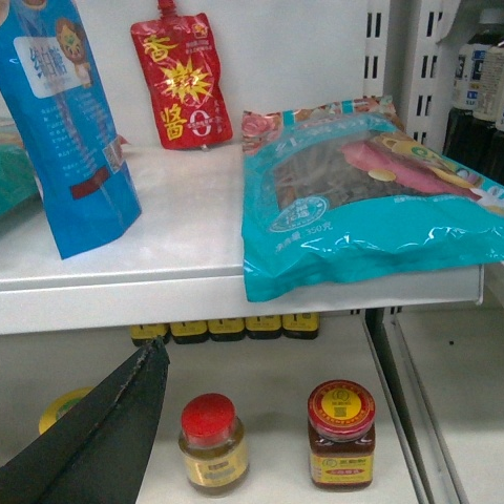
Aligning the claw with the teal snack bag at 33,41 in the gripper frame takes 17 centimetres to the left and 6 centimetres up.
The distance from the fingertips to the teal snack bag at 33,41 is 28 centimetres.
